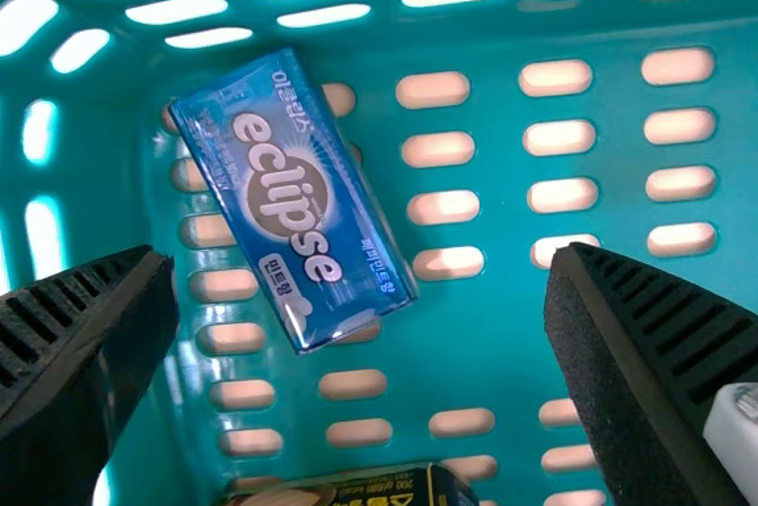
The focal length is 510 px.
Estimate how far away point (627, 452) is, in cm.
7.6
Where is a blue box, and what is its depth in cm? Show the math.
Location: (277, 166)
Edge pixels: (230, 75), (361, 326)
Size in pixels = sqrt((361 - 230)^2 + (326 - 75)^2) = 283 px
Real size: about 7.7 cm
Distance from the camera = focal length * real size / size in pixels = 510 * 7.7 / 283 = 13.9 cm
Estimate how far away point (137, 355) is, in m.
0.096
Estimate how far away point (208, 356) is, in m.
0.166
